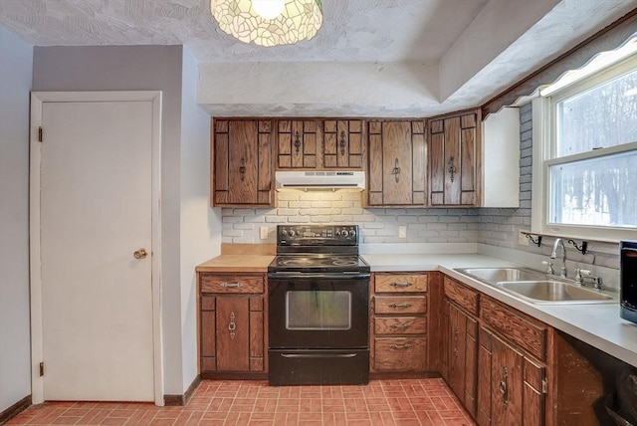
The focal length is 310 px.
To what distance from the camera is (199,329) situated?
7.57 feet

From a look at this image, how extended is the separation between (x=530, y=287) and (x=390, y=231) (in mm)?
1239

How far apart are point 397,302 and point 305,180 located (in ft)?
3.87

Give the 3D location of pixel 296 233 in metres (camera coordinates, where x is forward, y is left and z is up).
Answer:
(2.82, 0.20, -0.19)

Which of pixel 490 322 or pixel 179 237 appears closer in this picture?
pixel 490 322

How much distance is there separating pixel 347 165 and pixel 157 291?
1.72 meters

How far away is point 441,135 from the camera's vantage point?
2.60 meters

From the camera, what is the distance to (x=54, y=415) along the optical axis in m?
1.96

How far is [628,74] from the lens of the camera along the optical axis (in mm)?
1594

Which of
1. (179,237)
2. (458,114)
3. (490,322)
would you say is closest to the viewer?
(490,322)

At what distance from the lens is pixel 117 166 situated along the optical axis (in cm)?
206

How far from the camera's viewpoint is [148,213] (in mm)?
2055

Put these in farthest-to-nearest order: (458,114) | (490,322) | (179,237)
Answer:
(458,114) → (179,237) → (490,322)

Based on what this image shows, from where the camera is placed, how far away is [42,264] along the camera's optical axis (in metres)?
2.06

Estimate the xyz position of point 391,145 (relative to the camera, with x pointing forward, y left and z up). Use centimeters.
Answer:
(267, -63, 58)

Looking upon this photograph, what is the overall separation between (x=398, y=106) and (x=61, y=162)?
2.41 m

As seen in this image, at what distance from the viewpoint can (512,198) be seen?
2393 mm

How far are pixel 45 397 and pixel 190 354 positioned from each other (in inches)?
37.8

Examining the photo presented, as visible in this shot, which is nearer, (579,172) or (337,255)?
(579,172)

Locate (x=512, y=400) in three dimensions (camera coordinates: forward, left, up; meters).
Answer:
(1.47, -0.92, -0.89)

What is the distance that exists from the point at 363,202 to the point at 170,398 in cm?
205

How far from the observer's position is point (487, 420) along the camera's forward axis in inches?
66.6
